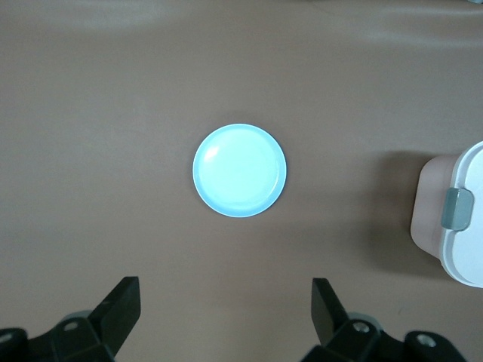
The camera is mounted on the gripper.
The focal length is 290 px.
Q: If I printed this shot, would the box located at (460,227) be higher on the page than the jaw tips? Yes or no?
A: yes
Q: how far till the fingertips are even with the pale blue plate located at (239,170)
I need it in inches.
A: ~17.2 in
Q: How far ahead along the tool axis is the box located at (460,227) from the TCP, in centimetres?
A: ~28.3 cm
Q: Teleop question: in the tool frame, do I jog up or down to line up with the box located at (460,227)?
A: down
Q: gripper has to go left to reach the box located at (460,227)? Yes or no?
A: no
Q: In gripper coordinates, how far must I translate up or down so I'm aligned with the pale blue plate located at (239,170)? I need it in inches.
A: up: 2.1 in
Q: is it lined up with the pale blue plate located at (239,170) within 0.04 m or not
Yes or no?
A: no
